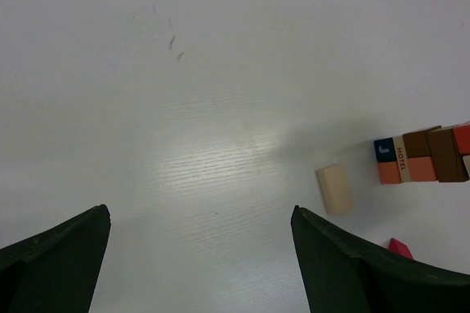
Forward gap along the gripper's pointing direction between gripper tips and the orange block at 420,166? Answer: approximately 16.7 centimetres
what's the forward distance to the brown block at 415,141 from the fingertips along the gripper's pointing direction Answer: approximately 18.8 centimetres
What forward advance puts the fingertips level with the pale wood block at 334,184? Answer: approximately 16.0 centimetres
